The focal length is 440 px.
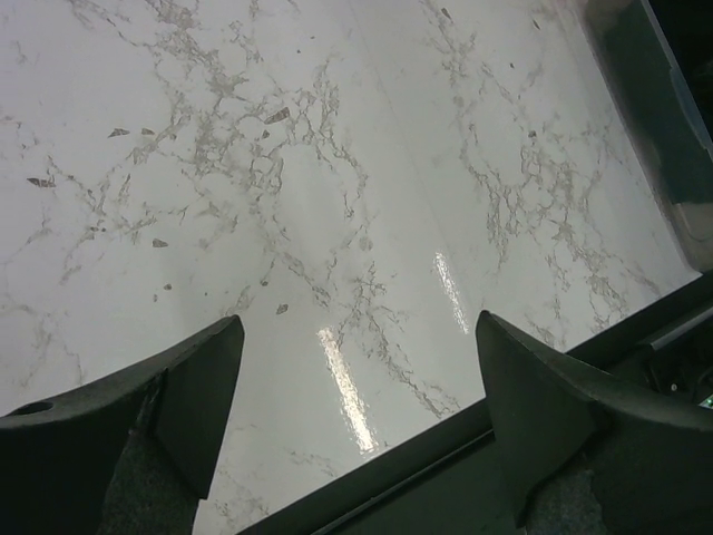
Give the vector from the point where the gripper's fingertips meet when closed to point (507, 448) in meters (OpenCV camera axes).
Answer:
(0.041, 0.030, -0.031)

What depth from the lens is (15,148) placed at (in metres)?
0.304

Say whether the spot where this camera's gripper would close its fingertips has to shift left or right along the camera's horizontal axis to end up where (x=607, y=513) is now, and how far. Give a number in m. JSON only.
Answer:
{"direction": "right", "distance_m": 0.042}

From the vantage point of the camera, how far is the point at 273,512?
0.319 m

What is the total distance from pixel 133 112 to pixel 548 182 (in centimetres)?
40.8

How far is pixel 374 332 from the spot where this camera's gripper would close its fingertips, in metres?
0.227

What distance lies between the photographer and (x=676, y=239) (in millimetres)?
534

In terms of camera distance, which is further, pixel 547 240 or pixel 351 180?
pixel 547 240

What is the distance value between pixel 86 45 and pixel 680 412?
423mm

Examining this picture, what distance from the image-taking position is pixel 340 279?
371mm

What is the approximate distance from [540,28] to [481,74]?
126 millimetres

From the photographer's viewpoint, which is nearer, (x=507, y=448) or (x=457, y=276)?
(x=507, y=448)

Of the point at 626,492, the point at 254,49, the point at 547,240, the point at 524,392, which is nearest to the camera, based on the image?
the point at 626,492

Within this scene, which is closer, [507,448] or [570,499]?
[570,499]

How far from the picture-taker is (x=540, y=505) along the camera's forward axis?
96 millimetres

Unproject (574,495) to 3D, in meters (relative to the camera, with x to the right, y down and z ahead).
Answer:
(0.039, 0.042, 0.080)

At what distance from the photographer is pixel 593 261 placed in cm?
47.8

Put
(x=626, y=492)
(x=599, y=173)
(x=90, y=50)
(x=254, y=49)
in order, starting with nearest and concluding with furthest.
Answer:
1. (x=626, y=492)
2. (x=90, y=50)
3. (x=254, y=49)
4. (x=599, y=173)

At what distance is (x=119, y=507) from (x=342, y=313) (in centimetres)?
29.2

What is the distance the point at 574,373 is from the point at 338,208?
1.009 feet

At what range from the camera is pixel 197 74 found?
361 millimetres

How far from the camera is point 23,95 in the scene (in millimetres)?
313

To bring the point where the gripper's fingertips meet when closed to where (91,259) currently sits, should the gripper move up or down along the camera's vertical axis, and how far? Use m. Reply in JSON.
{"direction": "up", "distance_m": 0.026}

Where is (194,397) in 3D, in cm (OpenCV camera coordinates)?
(-4.1, 3.1, 10.6)

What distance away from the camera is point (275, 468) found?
32.5cm

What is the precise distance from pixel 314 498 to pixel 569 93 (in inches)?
20.22

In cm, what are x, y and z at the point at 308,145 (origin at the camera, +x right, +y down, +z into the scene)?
(-4.8, -10.9, 38.4)
